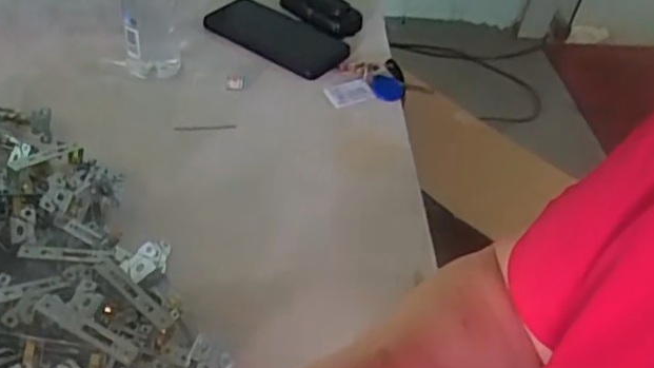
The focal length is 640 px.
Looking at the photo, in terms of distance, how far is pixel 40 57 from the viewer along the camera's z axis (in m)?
0.701

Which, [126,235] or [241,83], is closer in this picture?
[126,235]

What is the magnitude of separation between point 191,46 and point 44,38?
0.165 metres

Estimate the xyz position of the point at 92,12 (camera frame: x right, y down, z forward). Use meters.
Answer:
(-0.284, -0.206, 0.759)

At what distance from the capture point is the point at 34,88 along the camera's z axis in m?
0.596

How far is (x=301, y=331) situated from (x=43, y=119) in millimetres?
317

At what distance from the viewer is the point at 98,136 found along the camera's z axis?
57.4 centimetres

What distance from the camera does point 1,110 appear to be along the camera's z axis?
1.940 ft

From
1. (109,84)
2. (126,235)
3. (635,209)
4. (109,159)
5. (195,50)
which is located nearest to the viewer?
(635,209)

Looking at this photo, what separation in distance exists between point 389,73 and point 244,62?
0.528 ft

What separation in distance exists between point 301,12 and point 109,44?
0.781 ft

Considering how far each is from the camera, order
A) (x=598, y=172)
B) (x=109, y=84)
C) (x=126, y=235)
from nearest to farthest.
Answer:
(x=598, y=172)
(x=126, y=235)
(x=109, y=84)

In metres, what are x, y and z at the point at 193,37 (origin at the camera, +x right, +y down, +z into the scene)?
(-0.158, -0.170, 0.748)

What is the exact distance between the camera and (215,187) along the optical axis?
1.900 ft

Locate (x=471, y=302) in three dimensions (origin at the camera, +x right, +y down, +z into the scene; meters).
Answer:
(0.086, 0.072, 0.393)

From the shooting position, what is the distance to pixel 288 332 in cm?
48.2

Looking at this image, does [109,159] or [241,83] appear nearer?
[109,159]

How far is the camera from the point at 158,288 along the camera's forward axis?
453 millimetres

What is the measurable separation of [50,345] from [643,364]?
0.316m

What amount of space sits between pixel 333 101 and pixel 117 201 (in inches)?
10.72

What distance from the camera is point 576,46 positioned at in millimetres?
2585

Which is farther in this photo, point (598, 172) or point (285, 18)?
point (285, 18)

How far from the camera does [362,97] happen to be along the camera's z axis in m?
0.698
